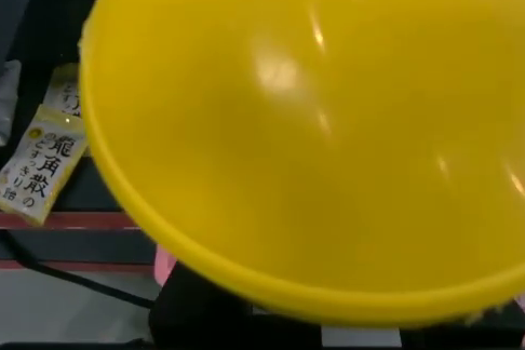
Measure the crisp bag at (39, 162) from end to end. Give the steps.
Actual span ≈ 18.3 cm
Opposite edges: (13, 211), (67, 114)
Apparent span = √((67 − 13)² + (211 − 114)²) = 111 px
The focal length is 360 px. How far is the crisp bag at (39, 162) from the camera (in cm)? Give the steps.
Distance from the camera = focal length × actual span / apparent span = 360 × 18.3 / 111 = 59.4 cm
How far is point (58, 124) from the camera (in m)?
0.63
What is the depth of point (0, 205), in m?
0.59
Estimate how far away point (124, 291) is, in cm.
101.8
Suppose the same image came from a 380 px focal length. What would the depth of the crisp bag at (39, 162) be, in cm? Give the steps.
Distance from the camera = focal length × actual span / apparent span = 380 × 18.3 / 111 = 62.6 cm
